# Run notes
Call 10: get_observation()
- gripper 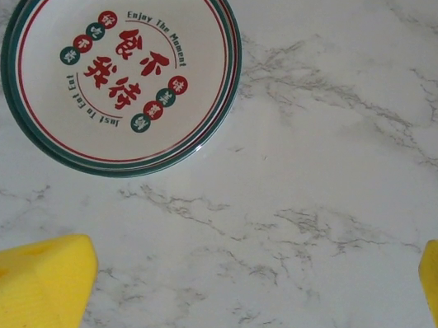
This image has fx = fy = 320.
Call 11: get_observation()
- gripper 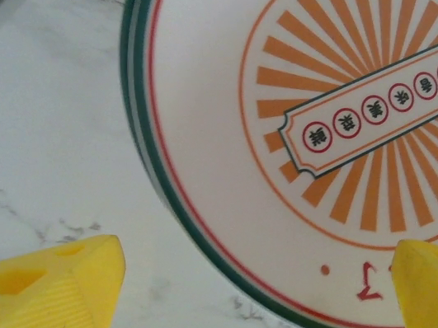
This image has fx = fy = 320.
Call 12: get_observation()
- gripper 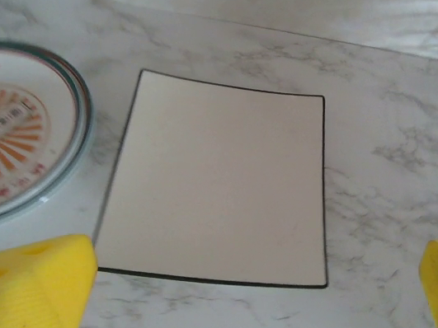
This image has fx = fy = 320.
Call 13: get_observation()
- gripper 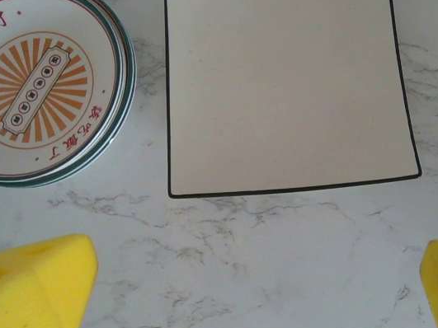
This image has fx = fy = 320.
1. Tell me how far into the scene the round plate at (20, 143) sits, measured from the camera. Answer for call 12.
299mm
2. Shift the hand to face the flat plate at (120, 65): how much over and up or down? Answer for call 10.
left by 119mm, up by 4mm
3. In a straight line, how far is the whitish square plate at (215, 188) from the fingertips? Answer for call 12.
249mm
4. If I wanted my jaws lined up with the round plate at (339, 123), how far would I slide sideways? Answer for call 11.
right by 31mm
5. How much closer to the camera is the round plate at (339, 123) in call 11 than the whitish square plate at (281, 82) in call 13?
186mm
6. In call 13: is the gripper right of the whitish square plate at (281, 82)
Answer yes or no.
no
